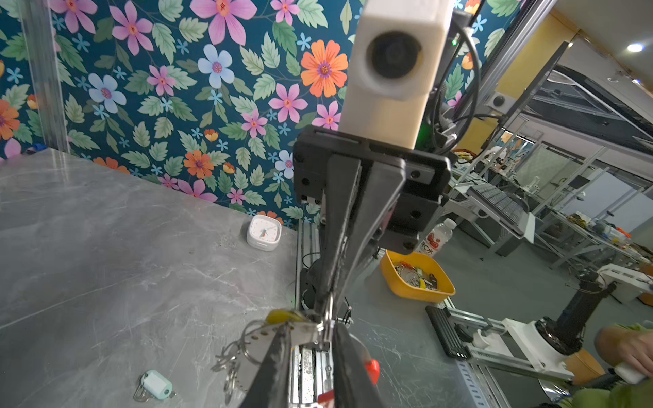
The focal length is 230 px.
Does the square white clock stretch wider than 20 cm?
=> no
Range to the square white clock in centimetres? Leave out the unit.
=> 64.5
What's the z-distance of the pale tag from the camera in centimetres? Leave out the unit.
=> 34.3
